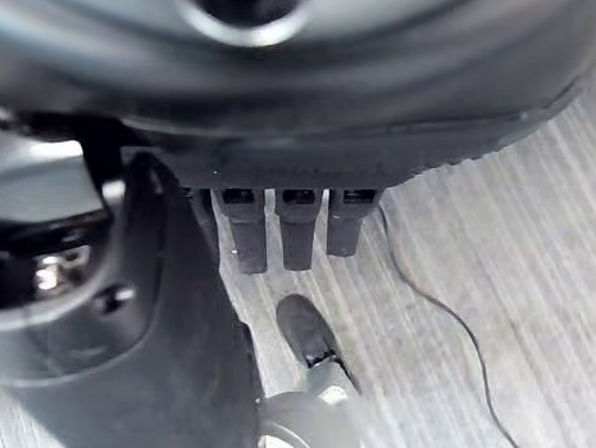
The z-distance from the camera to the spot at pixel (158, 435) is 2.8in.
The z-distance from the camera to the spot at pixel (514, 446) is 24.4in.
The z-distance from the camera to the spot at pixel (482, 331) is 25.3in.
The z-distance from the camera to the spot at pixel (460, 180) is 26.7in.
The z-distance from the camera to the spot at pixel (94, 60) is 1.8in.
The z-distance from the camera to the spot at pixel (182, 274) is 2.6in.
